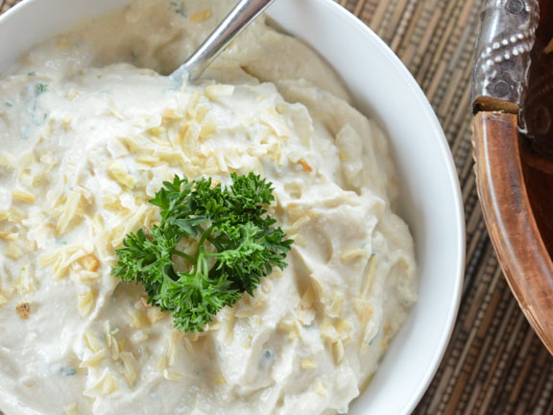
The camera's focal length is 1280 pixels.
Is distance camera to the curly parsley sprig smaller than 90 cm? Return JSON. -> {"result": true}
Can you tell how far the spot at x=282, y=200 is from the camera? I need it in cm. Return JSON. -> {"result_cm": 39.4}
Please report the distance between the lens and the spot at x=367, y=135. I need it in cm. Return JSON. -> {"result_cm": 42.6}
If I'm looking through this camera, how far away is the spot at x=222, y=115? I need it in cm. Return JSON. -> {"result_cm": 40.3}
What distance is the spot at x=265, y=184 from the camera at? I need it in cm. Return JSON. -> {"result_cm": 38.7}
